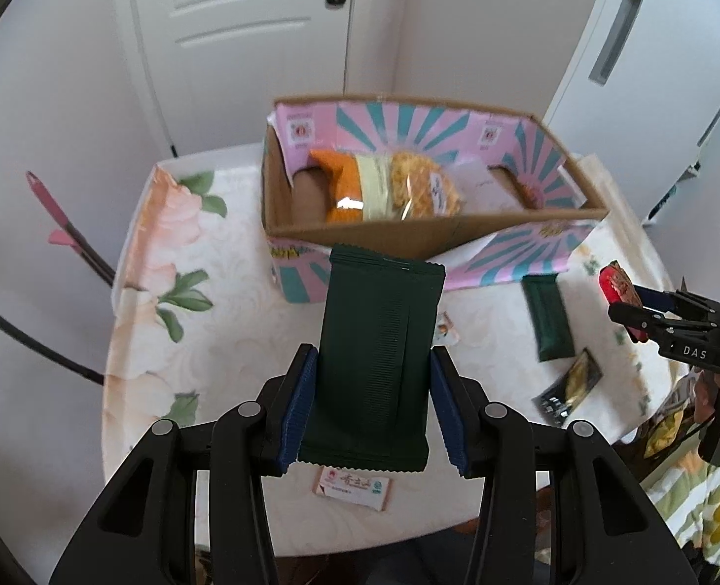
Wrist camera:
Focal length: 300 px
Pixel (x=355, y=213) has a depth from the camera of 10.4 inches.
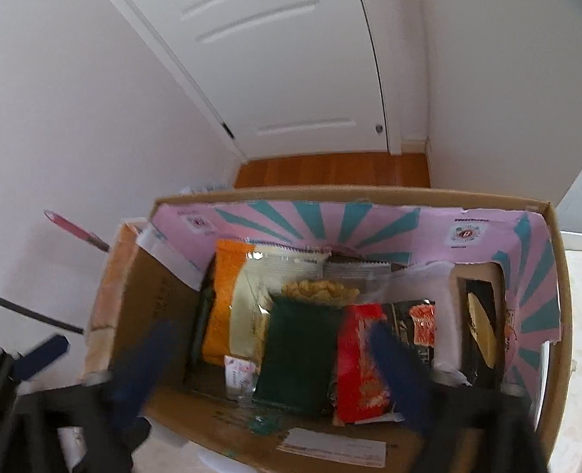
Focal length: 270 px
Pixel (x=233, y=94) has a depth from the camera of 40.9 inches.
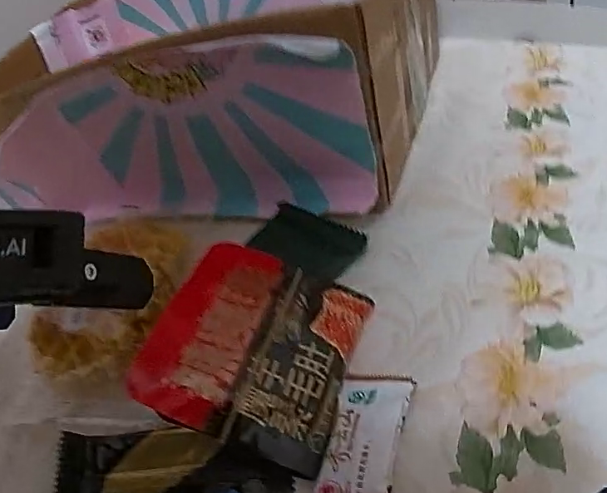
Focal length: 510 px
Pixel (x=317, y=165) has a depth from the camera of 8.9 inches.
